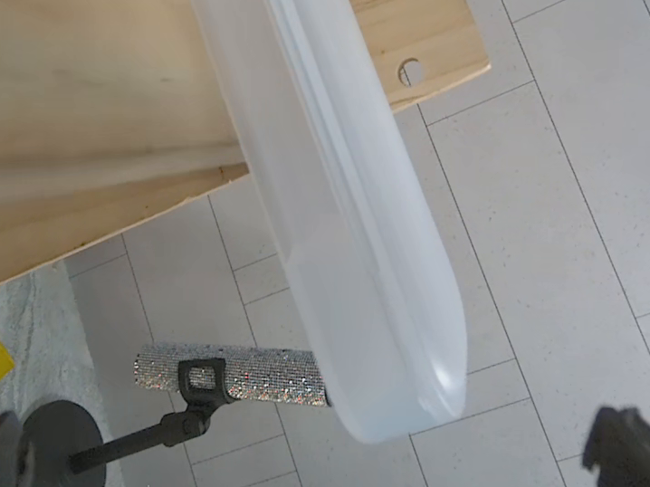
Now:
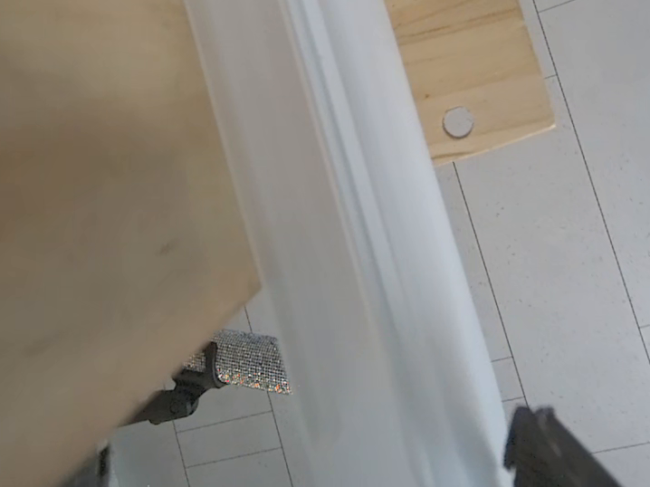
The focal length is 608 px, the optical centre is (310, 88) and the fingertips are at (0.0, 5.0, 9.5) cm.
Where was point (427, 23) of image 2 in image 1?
out of view
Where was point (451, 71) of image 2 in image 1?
[401, 29]
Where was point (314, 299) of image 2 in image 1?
[286, 169]
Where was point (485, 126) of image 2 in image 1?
[433, 72]
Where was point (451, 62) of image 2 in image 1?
[400, 22]
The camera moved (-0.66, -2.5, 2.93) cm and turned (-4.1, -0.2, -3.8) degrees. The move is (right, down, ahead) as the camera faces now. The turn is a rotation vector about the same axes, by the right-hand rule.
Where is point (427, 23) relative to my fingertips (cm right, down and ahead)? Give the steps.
Same point in image 1: out of view, so can't triangulate
Depth ≈ 16.1 cm
Right of the camera = (x - centre x) · depth / focal length = (427 - 310) · 16.1 / 608 = 3.1 cm
Down from the camera = (y - centre y) · depth / focal length = (23 - 88) · 16.1 / 608 = -1.7 cm
Offset = (right, down, depth) - fingertips = (3.1, -1.7, 16.1) - (0.0, 5.0, 9.5) = (3.1, -6.7, 6.6) cm
Would closing now pinch that exact spot? no
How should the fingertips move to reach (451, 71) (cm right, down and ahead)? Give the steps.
Same point in image 1: (401, 29)
Lens distortion: small
Without the rotation = (401, 29) rotated by (4.1, 0.2, 3.8) degrees = (409, -9)
Parallax in y = -9 - 71 = -80 px
Pixels from centre = -9 - 88 = -97 px
Depth = (focal length · move down - pixels from centre · move ahead) / parallax = (608 · (-2.5) - (-97) · 2.93) / (-80) = (-1520 - (-284.21)) / (-80) = -1235.79 / (-80) = 15.4 cm
Right of the camera = (x - centre x) · depth / focal length = (451 - 310) · 15.4 / 608 = 3.6 cm
Down from the camera = (y - centre y) · depth / focal length = (71 - 88) · 15.4 / 608 = -0.4 cm
Offset = (right, down, depth) - fingertips = (3.6, -0.4, 15.4) - (0.0, 5.0, 9.5) = (3.6, -5.4, 5.9) cm
Would closing now pinch that exact spot? no
